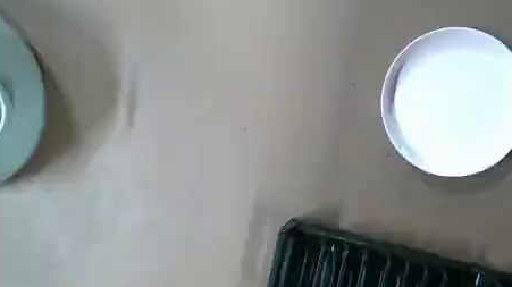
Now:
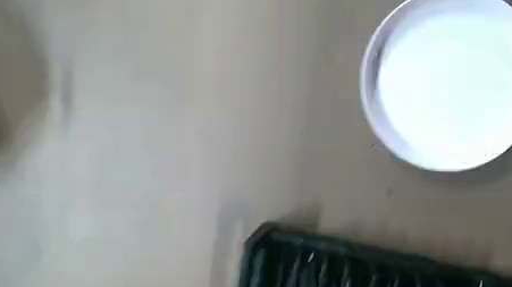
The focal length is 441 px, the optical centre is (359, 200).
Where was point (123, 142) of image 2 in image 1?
[176, 146]
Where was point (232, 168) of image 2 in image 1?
[268, 170]
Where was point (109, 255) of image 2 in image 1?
[155, 244]
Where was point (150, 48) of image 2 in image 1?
[206, 69]
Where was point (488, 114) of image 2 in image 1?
[485, 131]
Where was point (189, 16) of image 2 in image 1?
[240, 44]
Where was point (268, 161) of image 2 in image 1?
[299, 165]
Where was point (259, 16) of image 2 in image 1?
[299, 46]
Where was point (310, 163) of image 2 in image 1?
[335, 168]
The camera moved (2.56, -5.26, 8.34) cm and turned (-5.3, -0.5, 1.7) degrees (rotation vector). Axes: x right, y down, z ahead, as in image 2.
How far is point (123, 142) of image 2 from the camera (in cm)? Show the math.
In image 1: (176, 146)
Lens distortion: small
With the camera's turn undone = (176, 146) rotated by (5.3, 0.5, -1.7) degrees = (176, 110)
Disparity in x = 176 − 123 = 53 px
Pixels from centre = 176 − 359 = -183 px
Depth = (focal length × move right − pixels from centre × move ahead) ÷ disparity = (441 × 2.56 − (-183) × 8.34) ÷ 53 = (1128.96 − (-1526.22)) ÷ 53 = 2655.18 ÷ 53 = 50.1 cm
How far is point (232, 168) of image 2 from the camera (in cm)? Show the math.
In image 1: (268, 170)
Lens distortion: small
With the camera's turn undone = (268, 170) rotated by (5.3, 0.5, -1.7) degrees = (270, 131)
Disparity in x = 270 − 232 = 38 px
Pixels from centre = 270 − 359 = -89 px
Depth = (focal length × move right − pixels from centre × move ahead) ÷ disparity = (441 × 2.56 − (-89) × 8.34) ÷ 38 = (1128.96 − (-742.26)) ÷ 38 = 1871.22 ÷ 38 = 49.2 cm
